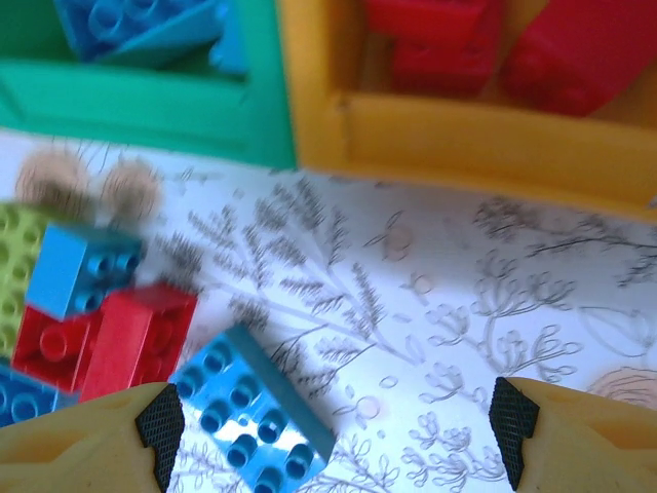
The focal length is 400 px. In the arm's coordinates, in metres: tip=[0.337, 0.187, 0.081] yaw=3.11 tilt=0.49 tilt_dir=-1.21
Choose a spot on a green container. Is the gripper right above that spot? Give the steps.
Green container: at (183, 107)
Spot straight below the gripper: (368, 336)
Error right in the image ≈ -0.053 m
Error up in the image ≈ 0.080 m
Image right, in the arm's axes = (cos(yaw), sin(yaw)) = (cos(3.11), sin(3.11)) = (-1.000, 0.032)
Image up, in the arm's axes = (-sin(yaw), cos(yaw)) = (-0.032, -1.000)
Move = error right × image right + error up × image up = -0.053 × (-1.000, 0.032) + 0.080 × (-0.032, -1.000) = (0.050, -0.082) m
New position = tip + move = (0.337, 0.187) + (0.050, -0.082) = (0.387, 0.105) m
Length of the move = √(0.050² + (-0.082)²) = 0.096 m
Lined up (within 0.02 m)? 0.096 ≥ 0.02, so no
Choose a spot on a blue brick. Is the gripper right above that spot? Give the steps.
Blue brick: at (268, 433)
Spot straight below the gripper: (368, 336)
Error right in the image ≈ -0.036 m
Error up in the image ≈ -0.033 m
Image right, in the arm's axes = (cos(yaw), sin(yaw)) = (cos(3.11), sin(3.11)) = (-1.000, 0.032)
Image up, in the arm's axes = (-sin(yaw), cos(yaw)) = (-0.032, -1.000)
Move = error right × image right + error up × image up = -0.036 × (-1.000, 0.032) + (-0.033) × (-0.032, -1.000) = (0.037, 0.032) m
New position = tip + move = (0.337, 0.187) + (0.037, 0.032) = (0.374, 0.219) m
Length of the move = √(0.037² + 0.032²) = 0.049 m
Lined up (within 0.02 m)? 0.049 ≥ 0.02, so no
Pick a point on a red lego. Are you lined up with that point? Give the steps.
Red lego: at (147, 320)
Spot straight below the gripper: (368, 336)
Error right in the image ≈ -0.076 m
Error up in the image ≈ 0.011 m
Image right, in the arm's axes = (cos(yaw), sin(yaw)) = (cos(3.11), sin(3.11)) = (-1.000, 0.032)
Image up, in the arm's axes = (-sin(yaw), cos(yaw)) = (-0.032, -1.000)
Move = error right × image right + error up × image up = -0.076 × (-1.000, 0.032) + 0.011 × (-0.032, -1.000) = (0.076, -0.013) m
New position = tip + move = (0.337, 0.187) + (0.076, -0.013) = (0.413, 0.174) m
Length of the move = √(0.076² + (-0.013)²) = 0.077 m
Lined up (within 0.02 m)? 0.077 ≥ 0.02, so no
